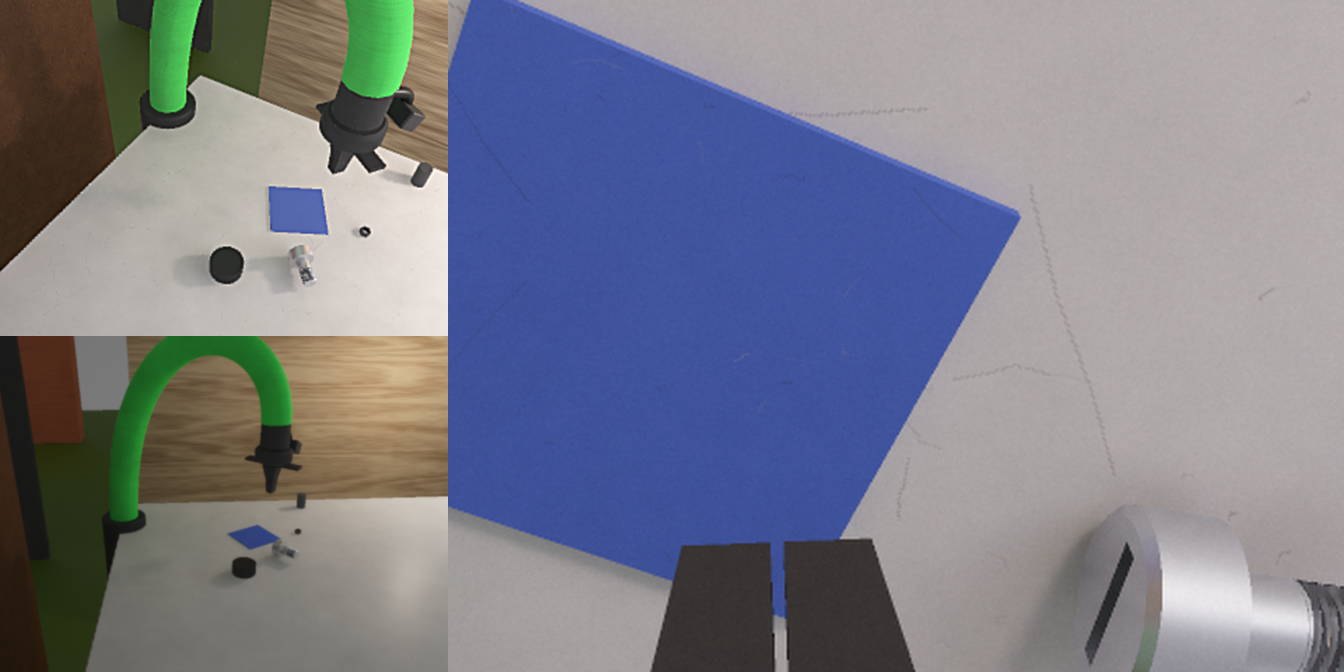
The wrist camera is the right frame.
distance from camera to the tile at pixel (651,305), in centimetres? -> approximately 17.0 cm
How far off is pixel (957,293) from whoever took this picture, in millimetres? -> approximately 174 mm
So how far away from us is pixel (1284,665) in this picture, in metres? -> approximately 0.184 m
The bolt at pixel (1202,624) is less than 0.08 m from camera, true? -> no
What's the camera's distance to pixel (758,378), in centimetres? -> approximately 17.7 cm
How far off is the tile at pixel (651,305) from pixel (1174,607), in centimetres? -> approximately 8.3 cm
